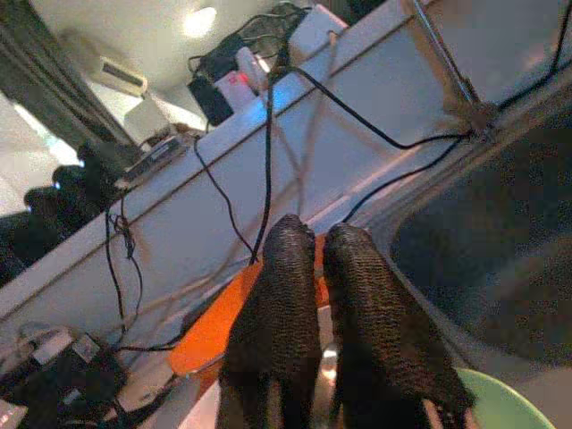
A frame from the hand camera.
1. what's the real distance the point at (178, 248) to the point at (191, 333)
Report lengths in inches.
8.2 inches
2. Need to know the nearer one: the point at (178, 248) or the point at (334, 413).
The point at (334, 413)
3. closer one? the point at (331, 21) / the point at (191, 333)
The point at (191, 333)
4. Identify whichever of the point at (385, 239) and the point at (173, 183) lies farther from the camera.
The point at (173, 183)
